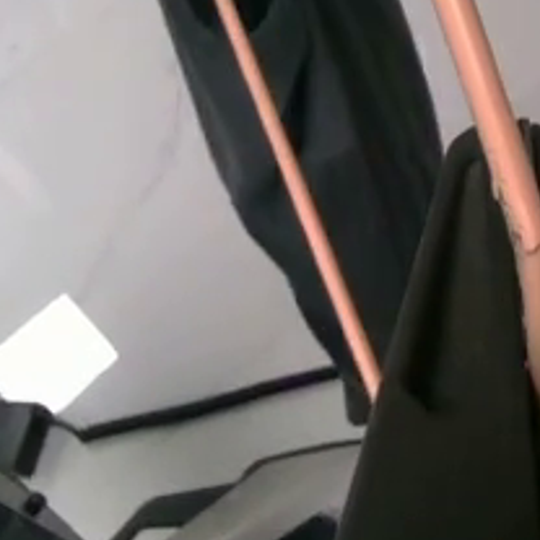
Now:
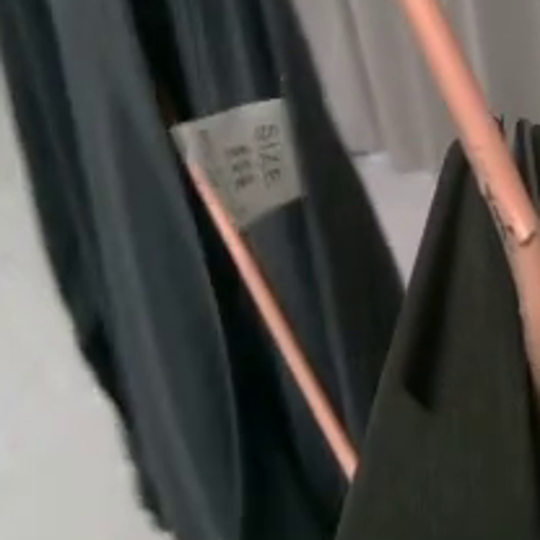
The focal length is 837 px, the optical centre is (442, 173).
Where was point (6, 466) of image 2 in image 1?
[5, 67]
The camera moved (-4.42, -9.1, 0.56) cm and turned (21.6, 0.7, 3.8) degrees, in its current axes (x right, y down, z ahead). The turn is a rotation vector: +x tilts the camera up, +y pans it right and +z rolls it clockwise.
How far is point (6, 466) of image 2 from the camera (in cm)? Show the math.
In image 1: (5, 67)
Lens distortion: too large to triangulate
Depth by eye: about 149.8 cm
